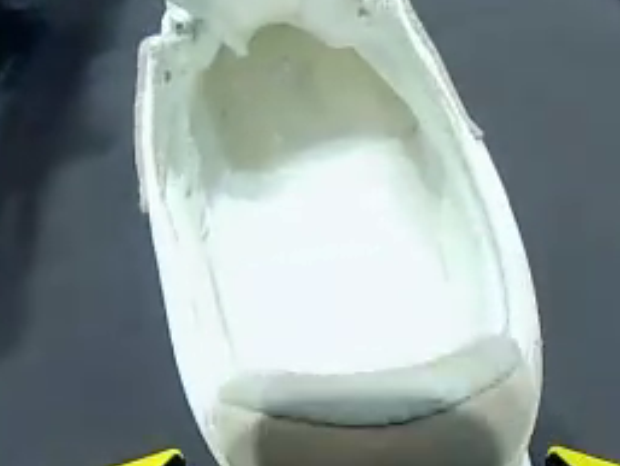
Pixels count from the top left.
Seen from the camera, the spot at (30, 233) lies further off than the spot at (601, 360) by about nine centimetres.
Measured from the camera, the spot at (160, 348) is twenty centimetres away.
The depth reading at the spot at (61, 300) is twenty-three centimetres.
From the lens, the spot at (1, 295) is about twenty-three centimetres away.
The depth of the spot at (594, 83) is twenty-five centimetres.
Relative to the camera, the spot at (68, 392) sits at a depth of twenty centimetres.
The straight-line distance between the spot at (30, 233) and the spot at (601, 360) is twenty-eight centimetres.
